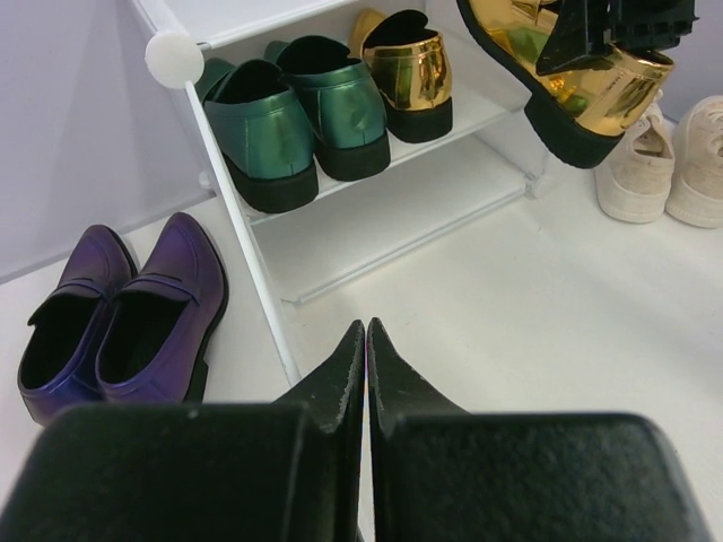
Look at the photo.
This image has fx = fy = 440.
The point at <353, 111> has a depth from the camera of 42.7 cm.
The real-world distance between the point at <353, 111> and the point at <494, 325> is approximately 28.6 cm.
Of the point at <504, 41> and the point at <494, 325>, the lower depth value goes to the point at <504, 41>.
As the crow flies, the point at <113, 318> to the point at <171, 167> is 28.0 cm.
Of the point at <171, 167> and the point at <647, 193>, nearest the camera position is the point at <647, 193>.
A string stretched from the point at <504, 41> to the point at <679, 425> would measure 41.6 cm.
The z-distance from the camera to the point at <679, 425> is 43.4 cm.
